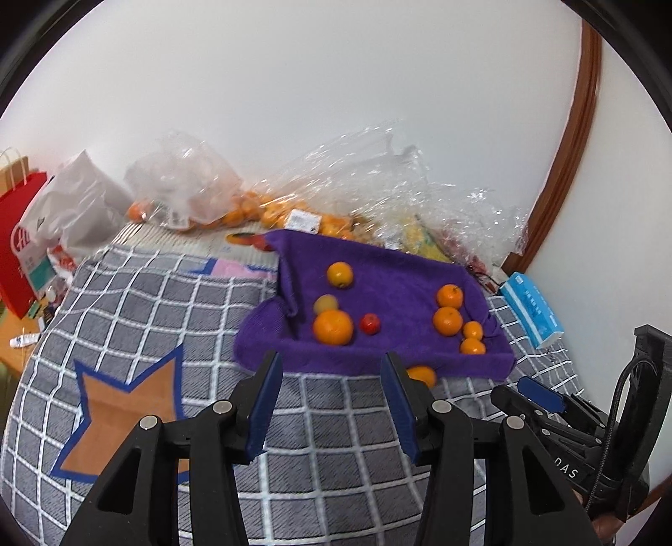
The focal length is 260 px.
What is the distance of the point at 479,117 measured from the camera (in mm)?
395

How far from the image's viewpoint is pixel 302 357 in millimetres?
226

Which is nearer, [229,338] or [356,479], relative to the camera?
[356,479]

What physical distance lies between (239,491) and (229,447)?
0.13 m

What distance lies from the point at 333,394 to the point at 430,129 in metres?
0.50

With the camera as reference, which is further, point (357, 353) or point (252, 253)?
point (252, 253)

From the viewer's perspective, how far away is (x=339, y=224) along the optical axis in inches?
16.91

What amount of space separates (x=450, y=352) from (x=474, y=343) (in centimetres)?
3.4

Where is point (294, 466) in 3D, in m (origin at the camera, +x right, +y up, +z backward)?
(-0.029, -0.135, -0.166)

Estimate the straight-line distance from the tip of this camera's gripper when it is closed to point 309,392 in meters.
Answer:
0.11

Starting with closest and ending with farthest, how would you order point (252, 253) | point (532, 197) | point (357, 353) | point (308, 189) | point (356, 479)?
point (356, 479)
point (357, 353)
point (252, 253)
point (308, 189)
point (532, 197)

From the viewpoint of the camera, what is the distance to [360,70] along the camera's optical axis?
332 mm

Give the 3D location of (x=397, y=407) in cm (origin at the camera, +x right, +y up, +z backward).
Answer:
(2.4, -4.2, -8.5)

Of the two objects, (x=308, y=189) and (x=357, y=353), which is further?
(x=308, y=189)

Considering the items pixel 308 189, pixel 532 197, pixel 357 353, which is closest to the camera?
pixel 357 353

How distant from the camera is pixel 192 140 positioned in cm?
24.7

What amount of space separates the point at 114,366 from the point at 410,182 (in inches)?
20.45

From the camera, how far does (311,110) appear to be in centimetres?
37.8

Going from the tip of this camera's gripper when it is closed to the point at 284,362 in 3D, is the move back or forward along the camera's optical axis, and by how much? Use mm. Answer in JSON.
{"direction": "forward", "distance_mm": 96}

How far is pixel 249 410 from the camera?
0.239ft

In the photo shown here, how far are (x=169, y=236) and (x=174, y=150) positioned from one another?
0.484 feet

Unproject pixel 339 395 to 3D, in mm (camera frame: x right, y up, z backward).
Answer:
(7, -98, -231)

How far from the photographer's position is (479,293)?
1.287 feet

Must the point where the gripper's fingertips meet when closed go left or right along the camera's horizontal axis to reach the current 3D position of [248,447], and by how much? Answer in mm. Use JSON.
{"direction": "left", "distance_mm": 24}

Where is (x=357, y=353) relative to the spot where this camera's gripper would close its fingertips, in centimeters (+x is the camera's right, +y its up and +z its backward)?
(2.4, -2.2, -10.5)

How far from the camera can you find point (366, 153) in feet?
1.26

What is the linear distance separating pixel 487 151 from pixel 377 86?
0.967 ft
